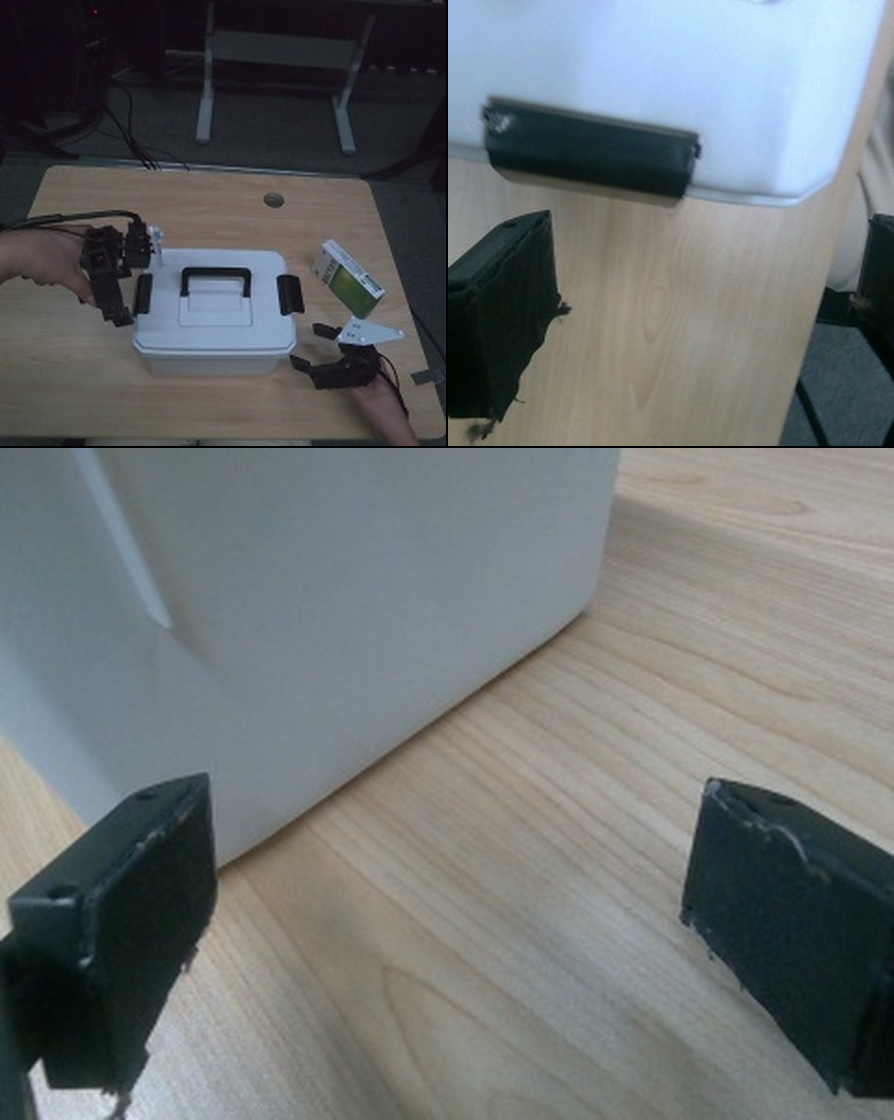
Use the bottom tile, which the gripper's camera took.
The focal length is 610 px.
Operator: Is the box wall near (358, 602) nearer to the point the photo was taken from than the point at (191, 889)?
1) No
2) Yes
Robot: 1) No
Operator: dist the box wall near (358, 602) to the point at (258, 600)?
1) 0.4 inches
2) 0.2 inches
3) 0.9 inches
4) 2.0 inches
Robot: 3) 0.9 inches
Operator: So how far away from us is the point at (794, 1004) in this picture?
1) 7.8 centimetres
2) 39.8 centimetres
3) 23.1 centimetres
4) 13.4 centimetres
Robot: 1) 7.8 centimetres
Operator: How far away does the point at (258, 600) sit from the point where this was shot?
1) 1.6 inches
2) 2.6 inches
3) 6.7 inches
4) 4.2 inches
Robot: 4) 4.2 inches
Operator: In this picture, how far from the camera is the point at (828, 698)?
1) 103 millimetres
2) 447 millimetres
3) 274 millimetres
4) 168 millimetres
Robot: 4) 168 millimetres
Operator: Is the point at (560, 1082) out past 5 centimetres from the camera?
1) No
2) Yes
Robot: 2) Yes
